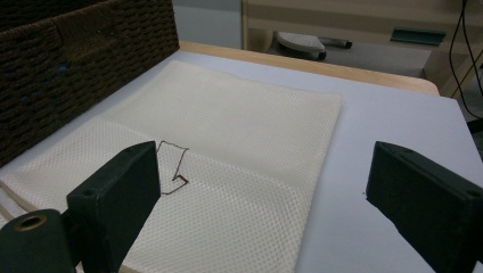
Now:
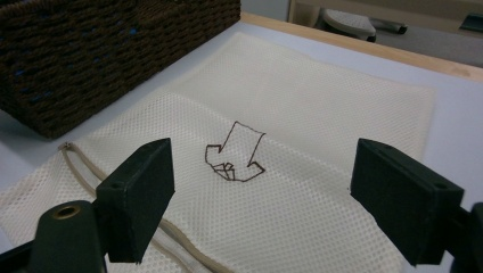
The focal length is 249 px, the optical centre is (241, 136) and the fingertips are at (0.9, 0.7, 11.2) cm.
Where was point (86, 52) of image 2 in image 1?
[11, 91]
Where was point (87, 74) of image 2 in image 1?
[14, 111]
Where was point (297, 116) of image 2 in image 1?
[222, 130]
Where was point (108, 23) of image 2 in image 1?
[34, 63]
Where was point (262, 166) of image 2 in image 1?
[186, 178]
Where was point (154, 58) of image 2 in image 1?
[89, 91]
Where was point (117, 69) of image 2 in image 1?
[49, 105]
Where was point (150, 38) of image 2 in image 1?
[83, 72]
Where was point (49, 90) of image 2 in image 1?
out of view
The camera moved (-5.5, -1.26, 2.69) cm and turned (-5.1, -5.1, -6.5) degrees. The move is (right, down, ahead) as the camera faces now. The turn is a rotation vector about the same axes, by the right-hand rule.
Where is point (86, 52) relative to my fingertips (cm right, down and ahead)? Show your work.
Same point in image 1: (11, 91)
Lens distortion: small
Without the rotation = (11, 91) rotated by (5.1, 5.1, 6.5) degrees = (52, 48)
Disparity in x = 52 - 86 = -34 px
Pixels from centre = 52 - 241 = -189 px
Depth = (focal length * move right - pixels from centre * move ahead) / disparity = (249 * (-5.5) - (-189) * 2.69) / (-34) = (-1369.5 - (-508.41)) / (-34) = -861.09 / (-34) = 25.3 cm
Right of the camera ~ -15.9 cm
Down from the camera ~ -8.6 cm
Offset = (right, down, depth) - fingertips = (-15.9, -8.6, 25.3) - (0.9, 0.7, 11.2) = (-16.8, -9.3, 14.1) cm
Between the fingers? no
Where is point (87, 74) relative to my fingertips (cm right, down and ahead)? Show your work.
Same point in image 1: (14, 111)
Lens distortion: small
Without the rotation = (14, 111) rotated by (5.1, 5.1, 6.5) degrees = (53, 68)
Disparity in x = 53 - 87 = -34 px
Pixels from centre = 53 - 241 = -188 px
Depth = (focal length * move right - pixels from centre * move ahead) / disparity = (249 * (-5.5) - (-188) * 2.69) / (-34) = (-1369.5 - (-505.72)) / (-34) = -863.78 / (-34) = 25.4 cm
Right of the camera ~ -15.9 cm
Down from the camera ~ -6.4 cm
Offset = (right, down, depth) - fingertips = (-15.9, -6.4, 25.4) - (0.9, 0.7, 11.2) = (-16.8, -7.1, 14.2) cm
Between the fingers? no
